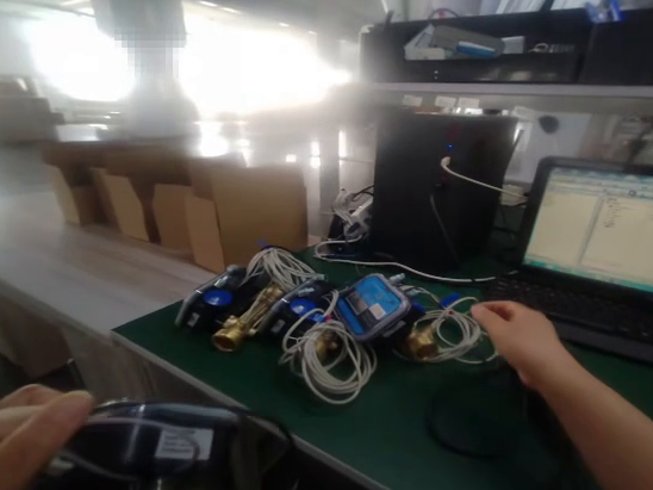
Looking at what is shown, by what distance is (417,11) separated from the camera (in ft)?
1.850

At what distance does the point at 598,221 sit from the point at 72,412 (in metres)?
0.649

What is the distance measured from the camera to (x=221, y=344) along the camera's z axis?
55.2cm

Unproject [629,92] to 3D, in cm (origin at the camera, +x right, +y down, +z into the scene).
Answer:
(41.5, -27.7, 44.1)

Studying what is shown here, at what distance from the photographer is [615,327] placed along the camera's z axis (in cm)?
52.9

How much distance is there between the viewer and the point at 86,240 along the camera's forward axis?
1.084m

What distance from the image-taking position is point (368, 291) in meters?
0.554

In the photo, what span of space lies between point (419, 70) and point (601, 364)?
2.102ft

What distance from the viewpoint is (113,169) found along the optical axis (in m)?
0.957

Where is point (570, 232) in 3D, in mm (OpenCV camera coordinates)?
(399, -25, 566)

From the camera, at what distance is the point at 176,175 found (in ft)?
2.862

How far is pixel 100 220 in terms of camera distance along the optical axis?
114.1 cm

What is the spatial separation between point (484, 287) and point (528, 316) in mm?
296

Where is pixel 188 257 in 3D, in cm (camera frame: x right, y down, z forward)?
(-30.7, 3.3, 92.8)

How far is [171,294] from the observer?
0.726 meters
